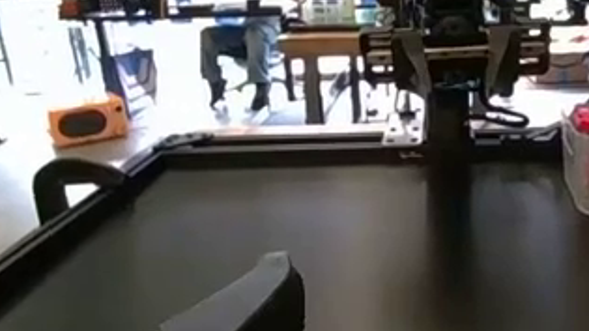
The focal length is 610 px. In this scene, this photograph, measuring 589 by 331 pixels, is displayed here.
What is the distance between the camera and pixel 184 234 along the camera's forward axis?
562 millimetres

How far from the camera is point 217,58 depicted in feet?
11.078

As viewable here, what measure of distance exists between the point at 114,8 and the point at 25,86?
129.3cm

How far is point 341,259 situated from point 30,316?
22.3 cm

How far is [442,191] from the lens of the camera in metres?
0.581

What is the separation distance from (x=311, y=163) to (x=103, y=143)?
2742 mm

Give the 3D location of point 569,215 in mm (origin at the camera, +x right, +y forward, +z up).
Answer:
(243, 503, -45)

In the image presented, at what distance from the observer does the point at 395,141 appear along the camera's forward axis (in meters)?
0.687

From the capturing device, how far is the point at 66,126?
322.1cm

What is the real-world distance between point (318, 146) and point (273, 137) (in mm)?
66

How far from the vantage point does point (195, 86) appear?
11.544ft

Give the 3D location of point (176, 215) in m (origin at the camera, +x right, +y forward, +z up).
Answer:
(-0.106, 0.601, -0.048)

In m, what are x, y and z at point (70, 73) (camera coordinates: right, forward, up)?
(-1.261, 3.822, 0.527)

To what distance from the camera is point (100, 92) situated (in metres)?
3.631

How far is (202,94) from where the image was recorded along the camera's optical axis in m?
3.534

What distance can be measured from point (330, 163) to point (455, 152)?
142mm

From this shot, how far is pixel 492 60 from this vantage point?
1.625 ft

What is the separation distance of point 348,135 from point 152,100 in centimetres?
292.4
